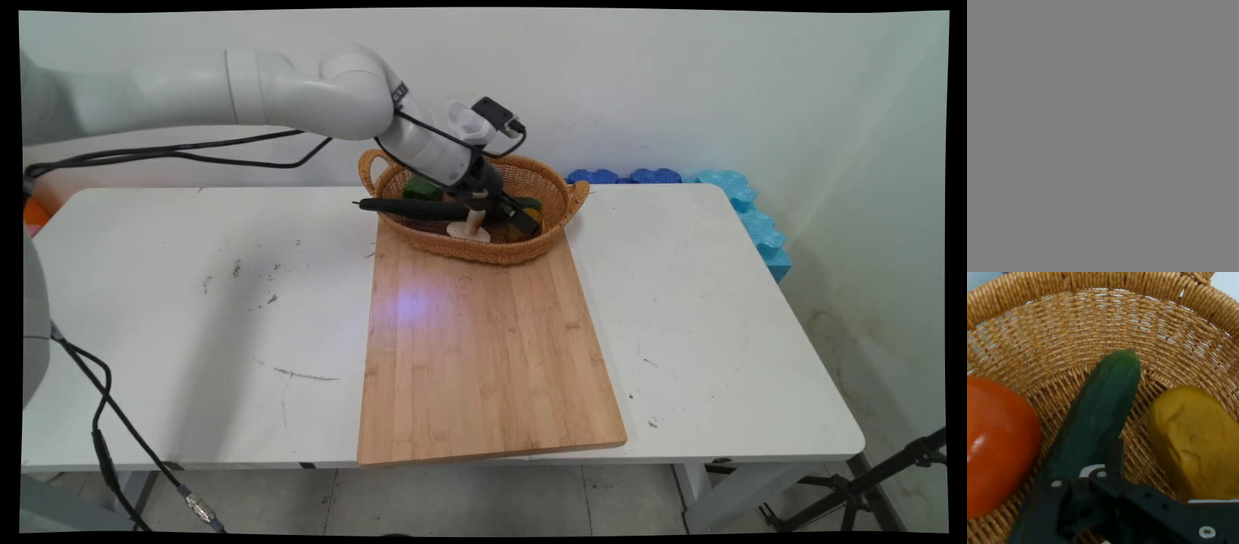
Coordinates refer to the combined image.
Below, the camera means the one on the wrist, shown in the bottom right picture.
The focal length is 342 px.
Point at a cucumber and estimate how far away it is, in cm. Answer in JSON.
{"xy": [1097, 414], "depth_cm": 22.5}
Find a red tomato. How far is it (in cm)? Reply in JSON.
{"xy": [992, 443], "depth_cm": 19.3}
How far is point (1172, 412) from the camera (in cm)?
20.8
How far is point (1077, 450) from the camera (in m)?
0.216
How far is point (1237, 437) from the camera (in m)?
0.201
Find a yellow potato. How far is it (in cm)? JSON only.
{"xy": [1204, 443], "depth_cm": 19.8}
